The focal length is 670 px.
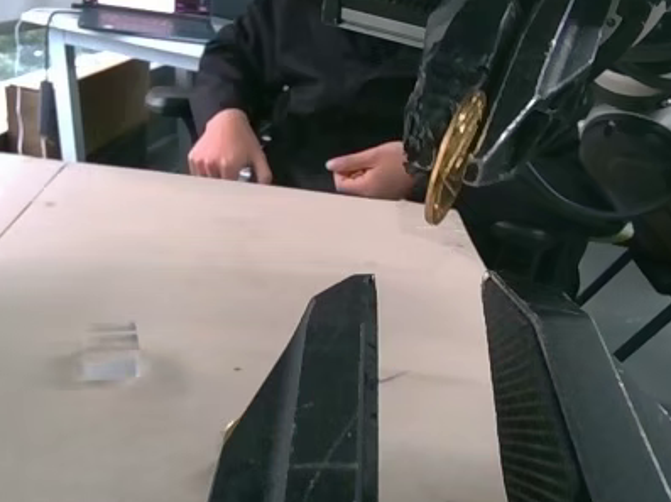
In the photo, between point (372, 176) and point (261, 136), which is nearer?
point (372, 176)

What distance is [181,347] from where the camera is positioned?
398mm

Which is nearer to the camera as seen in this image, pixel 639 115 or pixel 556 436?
pixel 556 436

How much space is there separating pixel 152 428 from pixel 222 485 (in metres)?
0.29

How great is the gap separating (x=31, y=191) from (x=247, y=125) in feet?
1.38

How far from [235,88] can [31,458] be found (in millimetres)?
777

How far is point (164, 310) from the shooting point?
0.43 meters

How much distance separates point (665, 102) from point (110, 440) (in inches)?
12.16

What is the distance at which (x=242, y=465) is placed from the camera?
64 millimetres

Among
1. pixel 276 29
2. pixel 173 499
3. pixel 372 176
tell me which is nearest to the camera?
pixel 173 499

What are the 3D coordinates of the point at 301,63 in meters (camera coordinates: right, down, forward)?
(-0.046, -0.268, 0.957)

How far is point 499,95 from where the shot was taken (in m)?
0.13

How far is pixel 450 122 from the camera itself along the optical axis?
126 millimetres

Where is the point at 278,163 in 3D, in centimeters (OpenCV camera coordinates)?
(-8.2, -13.0, 99.4)

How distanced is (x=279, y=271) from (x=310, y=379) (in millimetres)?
442

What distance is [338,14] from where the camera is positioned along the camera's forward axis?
0.21 m

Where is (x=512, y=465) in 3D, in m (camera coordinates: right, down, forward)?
(0.021, 0.025, 0.076)

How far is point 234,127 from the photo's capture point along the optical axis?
3.084 feet

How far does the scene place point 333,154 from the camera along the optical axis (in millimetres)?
960

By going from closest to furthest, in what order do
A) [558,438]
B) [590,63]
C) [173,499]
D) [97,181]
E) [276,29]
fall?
[558,438] < [590,63] < [173,499] < [97,181] < [276,29]

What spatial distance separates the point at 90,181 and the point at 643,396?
60.1cm

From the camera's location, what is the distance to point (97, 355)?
1.249ft

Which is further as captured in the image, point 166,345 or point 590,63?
point 166,345
